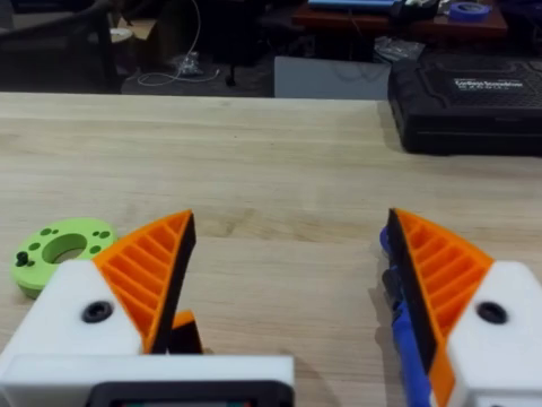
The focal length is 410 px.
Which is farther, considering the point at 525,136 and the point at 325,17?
the point at 325,17

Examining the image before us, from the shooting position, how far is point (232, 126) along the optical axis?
0.57 metres

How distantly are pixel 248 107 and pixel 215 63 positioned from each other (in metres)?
2.58

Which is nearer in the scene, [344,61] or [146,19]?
[344,61]

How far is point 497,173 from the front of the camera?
468 millimetres

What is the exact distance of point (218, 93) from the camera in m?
2.63

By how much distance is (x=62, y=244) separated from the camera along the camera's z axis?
392 millimetres

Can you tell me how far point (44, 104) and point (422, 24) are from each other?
3.570 ft

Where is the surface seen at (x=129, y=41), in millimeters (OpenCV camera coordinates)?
(-935, -1073, 2743)

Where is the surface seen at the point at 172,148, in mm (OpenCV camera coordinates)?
(-127, -71, 537)

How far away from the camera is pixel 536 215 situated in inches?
16.21

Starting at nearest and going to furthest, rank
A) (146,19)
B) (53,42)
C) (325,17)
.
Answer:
1. (53,42)
2. (325,17)
3. (146,19)

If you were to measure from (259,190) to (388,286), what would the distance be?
193 mm

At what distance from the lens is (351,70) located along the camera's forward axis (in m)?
1.43

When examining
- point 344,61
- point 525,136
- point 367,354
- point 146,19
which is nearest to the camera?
point 367,354

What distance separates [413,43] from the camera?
1375 mm

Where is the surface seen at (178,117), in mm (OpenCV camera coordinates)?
(-133, -126, 602)

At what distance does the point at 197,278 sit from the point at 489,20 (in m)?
1.29

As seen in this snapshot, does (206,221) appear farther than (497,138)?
No

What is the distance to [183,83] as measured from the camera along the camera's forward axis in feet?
9.08

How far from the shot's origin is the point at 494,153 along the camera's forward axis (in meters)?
0.49

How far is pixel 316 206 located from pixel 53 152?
0.35 m

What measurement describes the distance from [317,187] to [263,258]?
12.1 centimetres
